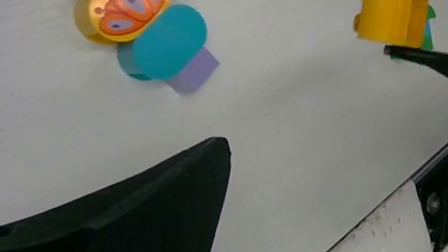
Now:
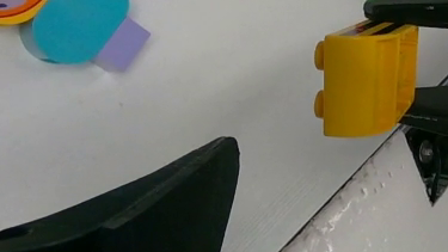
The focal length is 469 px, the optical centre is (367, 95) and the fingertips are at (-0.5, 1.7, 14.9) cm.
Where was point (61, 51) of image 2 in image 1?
[151, 68]
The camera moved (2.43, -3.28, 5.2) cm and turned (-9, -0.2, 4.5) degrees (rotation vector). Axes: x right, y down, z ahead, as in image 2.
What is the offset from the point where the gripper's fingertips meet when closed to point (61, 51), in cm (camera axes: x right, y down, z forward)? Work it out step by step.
In image 1: (151, 68)
Lens distortion: small
Corrected for the turn = (151, 68) rotated by (9, 0.2, -4.5) degrees = (145, 10)
Shift in x = 145 - 61 = 84 px
Pixels from centre = 145 - 367 = -222 px
Depth = (focal length · move right - pixels from centre · move ahead) / shift = (469 · 2.43 - (-222) · 5.2) / 84 = (1139.67 - (-1154.4)) / 84 = 2294.07 / 84 = 27.3 cm
Right of the camera ≈ -18.1 cm
Down from the camera ≈ -2.6 cm
Offset = (right, down, depth) - fingertips = (-18.1, -2.6, 27.3) - (-0.5, 1.7, 14.9) = (-17.6, -4.3, 12.4) cm
Between the fingers? no
